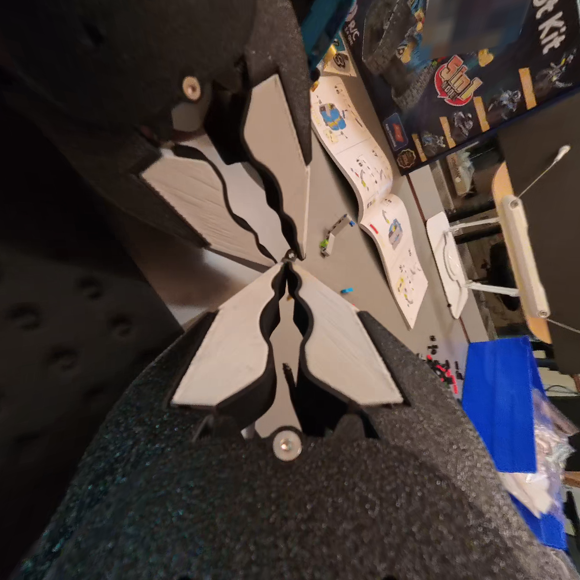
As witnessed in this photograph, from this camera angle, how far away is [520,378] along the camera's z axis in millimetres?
441

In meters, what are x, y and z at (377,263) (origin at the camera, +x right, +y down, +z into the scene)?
(0.122, -0.037, 0.341)

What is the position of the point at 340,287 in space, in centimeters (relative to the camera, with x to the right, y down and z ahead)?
(5.7, -0.3, 27.5)

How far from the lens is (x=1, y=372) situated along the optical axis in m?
0.09

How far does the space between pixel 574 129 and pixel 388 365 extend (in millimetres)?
533

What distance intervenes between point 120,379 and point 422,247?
0.50 m

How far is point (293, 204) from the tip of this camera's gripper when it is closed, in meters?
0.04

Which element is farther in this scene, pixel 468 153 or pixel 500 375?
pixel 468 153

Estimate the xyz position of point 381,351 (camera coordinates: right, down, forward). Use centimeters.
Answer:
(3.0, 2.0, 7.8)

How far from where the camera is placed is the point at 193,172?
3.89 inches

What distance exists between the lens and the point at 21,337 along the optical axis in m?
0.10

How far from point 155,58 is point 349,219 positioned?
0.707 feet

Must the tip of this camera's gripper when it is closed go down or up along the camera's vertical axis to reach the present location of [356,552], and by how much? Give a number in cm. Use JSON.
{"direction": "down", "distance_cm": 5.7}

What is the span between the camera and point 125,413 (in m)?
0.06

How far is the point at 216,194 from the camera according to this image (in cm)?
10.8

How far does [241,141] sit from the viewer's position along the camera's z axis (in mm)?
101

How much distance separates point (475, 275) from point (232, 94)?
13.545 ft

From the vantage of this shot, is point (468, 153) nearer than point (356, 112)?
No

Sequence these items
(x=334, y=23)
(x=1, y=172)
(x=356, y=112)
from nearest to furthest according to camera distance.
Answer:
(x=1, y=172), (x=334, y=23), (x=356, y=112)

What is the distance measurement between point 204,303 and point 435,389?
14.3cm

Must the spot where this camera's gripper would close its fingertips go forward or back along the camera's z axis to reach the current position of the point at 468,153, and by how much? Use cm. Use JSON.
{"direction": "forward", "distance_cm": 326.9}

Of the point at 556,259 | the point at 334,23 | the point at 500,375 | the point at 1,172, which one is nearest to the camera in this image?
the point at 1,172

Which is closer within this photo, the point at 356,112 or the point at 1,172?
the point at 1,172

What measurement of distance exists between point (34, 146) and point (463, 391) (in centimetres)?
65.4

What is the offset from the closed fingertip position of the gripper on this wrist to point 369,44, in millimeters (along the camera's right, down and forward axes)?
(123, -361, 220)

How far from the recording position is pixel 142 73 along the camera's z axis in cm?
7.3

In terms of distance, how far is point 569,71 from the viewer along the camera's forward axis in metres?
0.28
